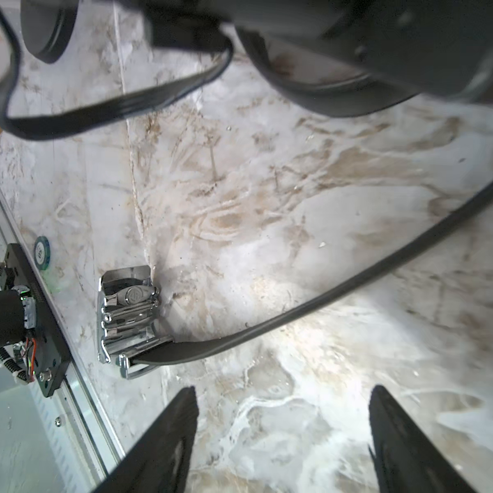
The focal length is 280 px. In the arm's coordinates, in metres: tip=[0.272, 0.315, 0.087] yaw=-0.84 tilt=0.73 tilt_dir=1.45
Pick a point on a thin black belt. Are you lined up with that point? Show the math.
Thin black belt: at (365, 272)
Going straight down, the gripper lands at: (346, 350)
Offset right in the image ≈ 0.012 m
Offset up in the image ≈ 0.040 m
Image right, in the arm's axes = (cos(yaw), sin(yaw)) = (cos(-0.84), sin(-0.84)) = (0.667, -0.745)
Image up, in the arm's axes = (-sin(yaw), cos(yaw)) = (0.745, 0.667)
Move = offset right × image right + offset up × image up = 0.012 × (0.667, -0.745) + 0.040 × (0.745, 0.667) = (0.038, 0.018) m
New position = tip + move = (0.272, 0.315) + (0.038, 0.018) = (0.310, 0.333) m
Distance to move = √(0.038² + 0.018²) = 0.042 m
Lined up (within 0.02 m)? 0.042 ≥ 0.02, so no
